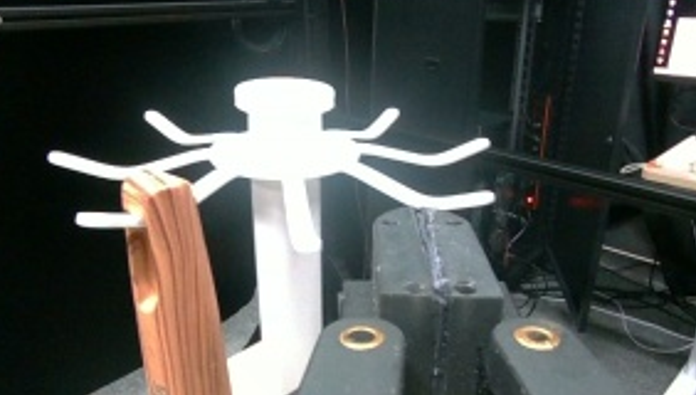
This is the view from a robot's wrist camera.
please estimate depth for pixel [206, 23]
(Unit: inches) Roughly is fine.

It's 53 in away.

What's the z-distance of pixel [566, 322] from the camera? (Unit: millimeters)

It's 1798 mm away.

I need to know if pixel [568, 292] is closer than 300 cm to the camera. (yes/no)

Yes.

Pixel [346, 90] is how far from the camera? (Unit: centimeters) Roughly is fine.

It's 152 cm away.

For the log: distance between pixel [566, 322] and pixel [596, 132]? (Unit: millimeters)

Roughly 675 mm.

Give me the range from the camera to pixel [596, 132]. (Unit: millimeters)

That's 1529 mm.

